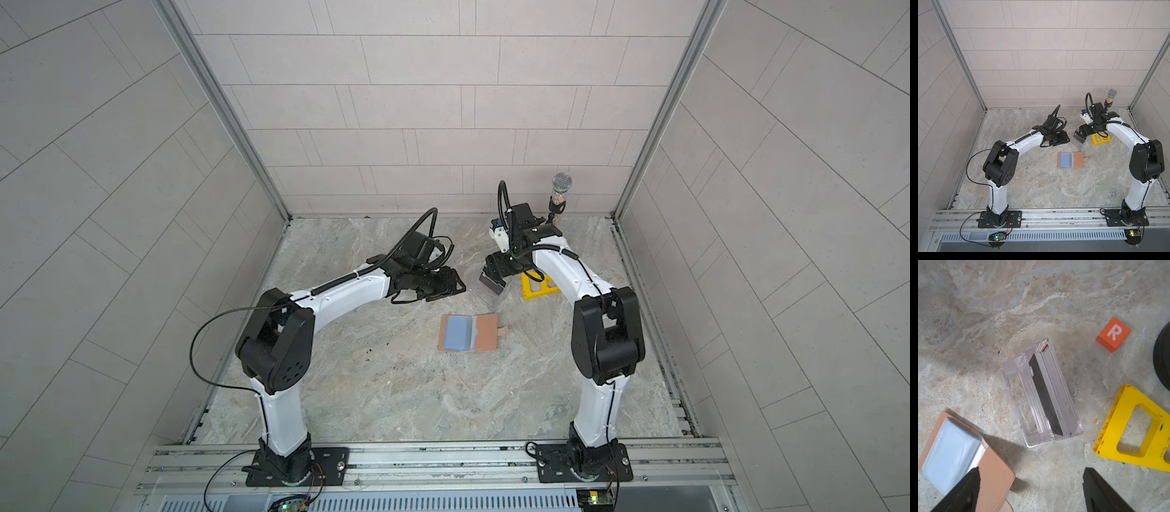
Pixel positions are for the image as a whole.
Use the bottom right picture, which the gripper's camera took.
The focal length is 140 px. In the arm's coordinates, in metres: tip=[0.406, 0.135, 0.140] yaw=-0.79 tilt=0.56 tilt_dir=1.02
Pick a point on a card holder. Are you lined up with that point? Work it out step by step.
Card holder: at (993, 475)
Going straight down, the gripper lands at: (1041, 439)
Gap right in the image ≈ -0.068 m
Gap up in the image ≈ -0.048 m
Image right, in the arm's axes = (cos(yaw), sin(yaw)) = (cos(-0.79), sin(-0.79)) = (0.704, -0.710)
Image up, in the arm's axes = (-sin(yaw), cos(yaw)) = (0.710, 0.704)
Move = gap right * image right + gap up * image up = -0.068 * (0.704, -0.710) + (-0.048) * (0.710, 0.704) = (-0.082, 0.014) m
Target = tip + move = (0.406, 0.135) + (-0.082, 0.014) = (0.324, 0.149) m
Distance to move = sqrt((-0.082)^2 + 0.014^2) = 0.083 m
Lined up (within 0.02 m)? 0.083 >= 0.02, so no
